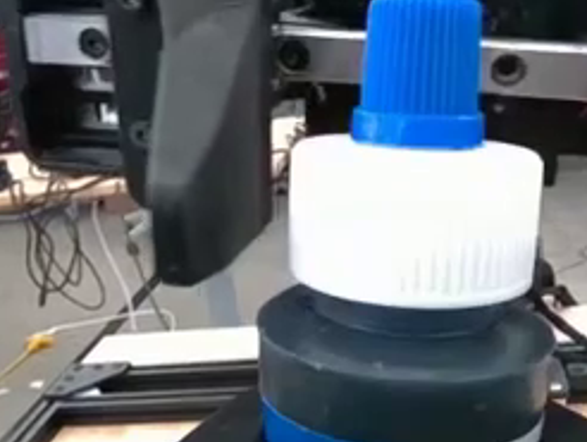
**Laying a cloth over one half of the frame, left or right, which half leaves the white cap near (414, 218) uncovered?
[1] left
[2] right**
1

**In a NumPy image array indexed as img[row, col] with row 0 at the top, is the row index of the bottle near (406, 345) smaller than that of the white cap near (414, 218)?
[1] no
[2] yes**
1

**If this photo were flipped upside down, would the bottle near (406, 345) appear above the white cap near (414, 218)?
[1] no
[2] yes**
2

